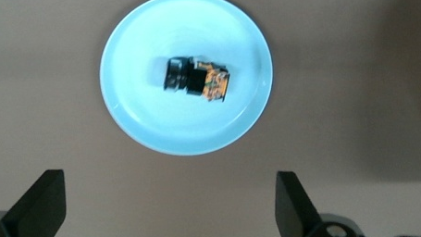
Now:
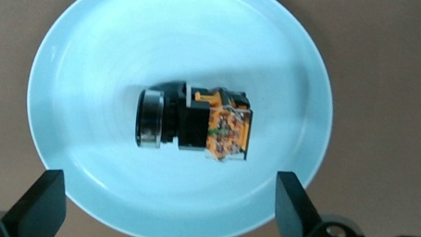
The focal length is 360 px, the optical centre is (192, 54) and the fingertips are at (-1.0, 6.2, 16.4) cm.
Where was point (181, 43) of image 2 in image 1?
[192, 34]
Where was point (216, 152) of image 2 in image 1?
[208, 96]
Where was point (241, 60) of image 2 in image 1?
[225, 46]
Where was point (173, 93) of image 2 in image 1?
[186, 62]
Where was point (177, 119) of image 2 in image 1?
[188, 75]
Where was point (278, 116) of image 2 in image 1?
[243, 79]
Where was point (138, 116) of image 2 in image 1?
[167, 72]
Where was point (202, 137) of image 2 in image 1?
[201, 87]
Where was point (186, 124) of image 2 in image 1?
[193, 78]
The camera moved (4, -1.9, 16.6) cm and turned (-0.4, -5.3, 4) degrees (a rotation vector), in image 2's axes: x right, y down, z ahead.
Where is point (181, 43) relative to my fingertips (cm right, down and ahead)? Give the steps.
Match in image 1: (192, 34)
Lens distortion: small
Without the rotation = (192, 34) rotated by (0.4, 5.3, -4) degrees = (224, 30)
Disparity in x = 224 - 181 = 43 px
Pixels from centre = 224 - 192 = 32 px
Depth = (focal length * move right - pixels from centre * move ahead) / disparity = (360 * 4 - 32 * 16.6) / 43 = (1440 - 531.2) / 43 = 908.8 / 43 = 21.1 cm
Right of the camera = (x - centre x) * depth / focal length = (181 - 192) * 21.1 / 360 = -0.6 cm
Down from the camera = (y - centre y) * depth / focal length = (43 - 54) * 21.1 / 360 = -0.6 cm
Offset = (right, down, depth) - fingertips = (-0.6, -0.6, 21.1) - (-1.0, 6.2, 16.4) = (0.4, -6.8, 4.7) cm
Between the fingers? no
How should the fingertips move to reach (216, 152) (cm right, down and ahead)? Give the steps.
Match in image 1: (208, 96)
Lens distortion: small
Without the rotation = (208, 96) rotated by (0.4, 5.3, -4) degrees = (244, 91)
Disparity in y = 91 - 152 = -61 px
Pixels from centre = 91 - 54 = 37 px
Depth = (focal length * move down - pixels from centre * move ahead) / disparity = (360 * (-1.9) - 37 * 16.6) / (-61) = (-684 - 614.2) / (-61) = -1298.2 / (-61) = 21.3 cm
Right of the camera = (x - centre x) * depth / focal length = (216 - 192) * 21.3 / 360 = 1.4 cm
Down from the camera = (y - centre y) * depth / focal length = (152 - 54) * 21.3 / 360 = 5.8 cm
Offset = (right, down, depth) - fingertips = (1.4, 5.8, 21.3) - (-1.0, 6.2, 16.4) = (2.4, -0.4, 4.9) cm
Between the fingers? no
